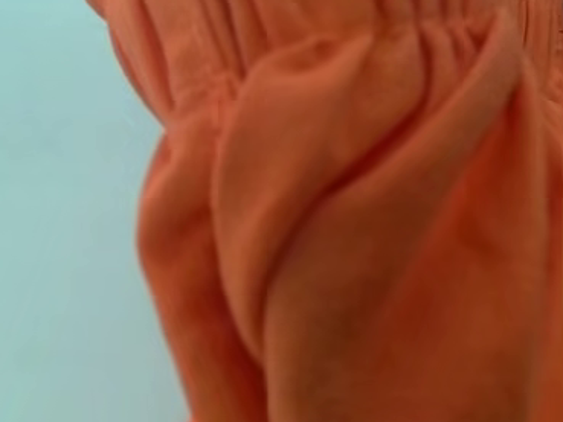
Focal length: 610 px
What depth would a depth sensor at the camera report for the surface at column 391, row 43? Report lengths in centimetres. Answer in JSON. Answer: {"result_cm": 7.5}
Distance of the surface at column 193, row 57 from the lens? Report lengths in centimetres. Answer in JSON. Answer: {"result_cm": 7.9}
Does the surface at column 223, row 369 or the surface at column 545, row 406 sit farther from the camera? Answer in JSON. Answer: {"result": "surface at column 545, row 406"}
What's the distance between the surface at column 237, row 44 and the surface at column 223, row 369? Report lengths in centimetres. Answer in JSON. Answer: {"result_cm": 4.1}
